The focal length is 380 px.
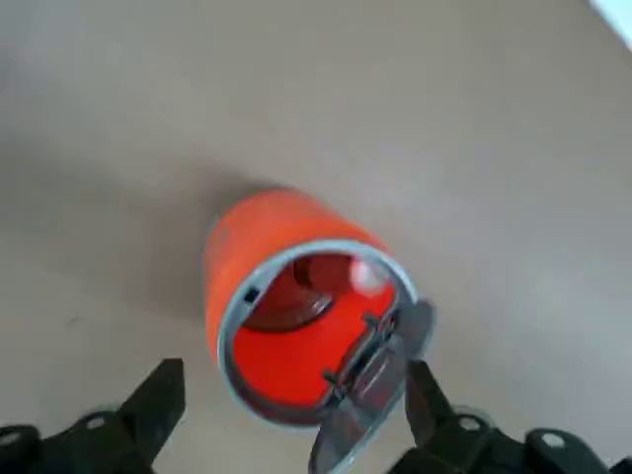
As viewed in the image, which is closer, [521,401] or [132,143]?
[132,143]

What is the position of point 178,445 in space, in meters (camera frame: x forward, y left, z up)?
(0.519, 0.191, -0.278)

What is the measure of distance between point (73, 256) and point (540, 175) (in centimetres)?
62.1

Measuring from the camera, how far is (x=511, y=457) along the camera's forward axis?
0.306 feet

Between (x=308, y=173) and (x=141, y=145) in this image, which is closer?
(x=141, y=145)

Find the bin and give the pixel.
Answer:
(287, 297)

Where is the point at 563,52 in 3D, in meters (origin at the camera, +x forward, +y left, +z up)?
(0.513, -0.332, 0.256)

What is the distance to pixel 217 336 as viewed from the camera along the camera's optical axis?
25.6 centimetres

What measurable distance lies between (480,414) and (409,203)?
15.42 inches

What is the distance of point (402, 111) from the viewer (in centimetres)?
48.0

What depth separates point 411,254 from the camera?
53.5 cm

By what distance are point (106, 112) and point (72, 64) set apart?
51 mm

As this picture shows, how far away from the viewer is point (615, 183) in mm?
590

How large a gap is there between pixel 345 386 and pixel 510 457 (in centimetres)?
19.4

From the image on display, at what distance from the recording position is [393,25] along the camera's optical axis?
0.45 m

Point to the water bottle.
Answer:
(367, 277)

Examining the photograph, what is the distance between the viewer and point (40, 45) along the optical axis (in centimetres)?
37.0

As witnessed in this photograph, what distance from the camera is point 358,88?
1.509 feet

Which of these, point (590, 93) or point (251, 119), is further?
point (590, 93)
